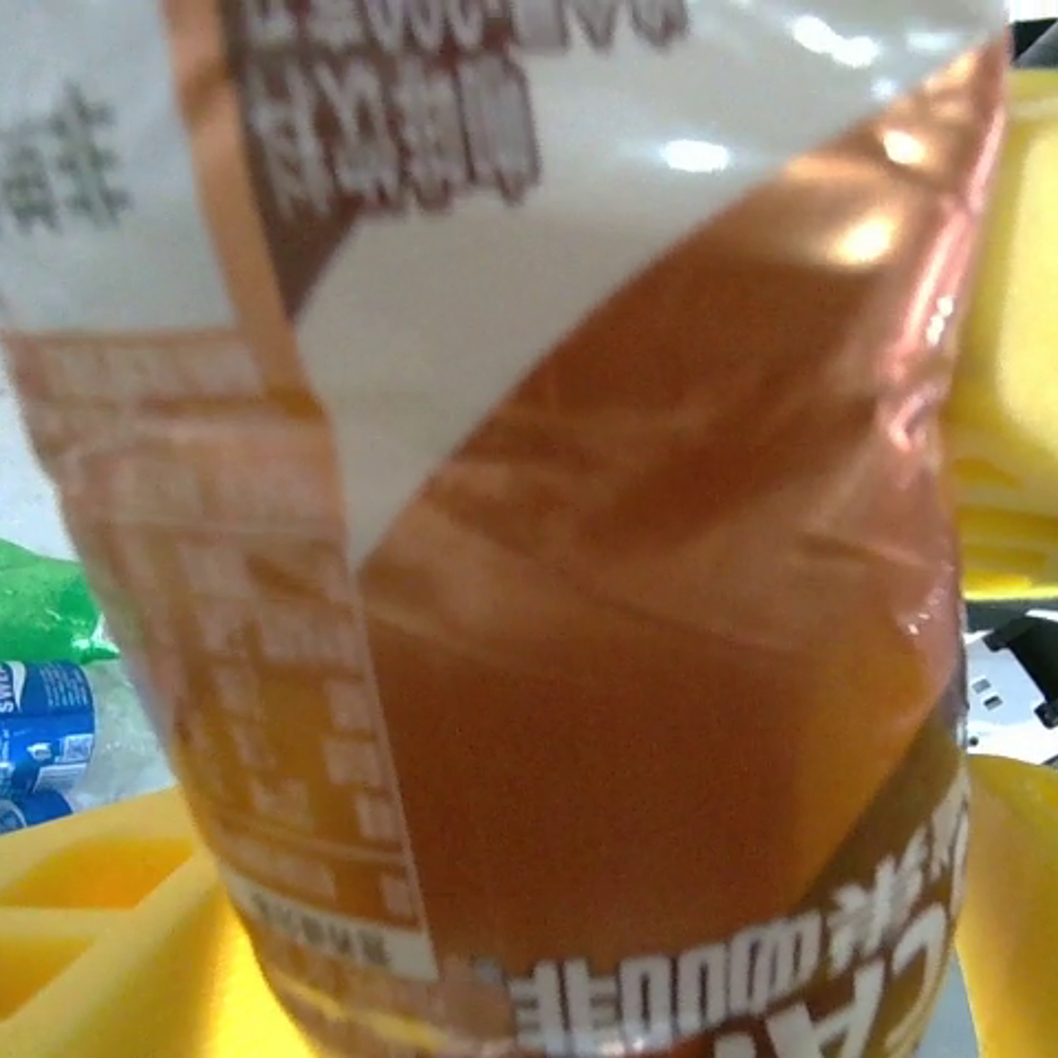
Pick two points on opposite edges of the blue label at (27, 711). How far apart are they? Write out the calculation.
Actual size ≈ 5.6 cm
Opposite edges: (27, 666), (29, 796)
Size in pixels = sqrt((29 - 27)^2 + (796 - 666)^2) = 130 px
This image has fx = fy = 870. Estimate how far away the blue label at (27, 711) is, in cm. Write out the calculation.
Distance = focal length * actual size / size in pixels = 870 * 5.6 / 130 = 37.5 cm
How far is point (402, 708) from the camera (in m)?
0.05
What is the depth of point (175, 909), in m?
0.06
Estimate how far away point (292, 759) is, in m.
0.05
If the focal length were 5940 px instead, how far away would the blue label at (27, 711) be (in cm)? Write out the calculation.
Distance = focal length * actual size / size in pixels = 5940 * 5.6 / 130 = 255.9 cm
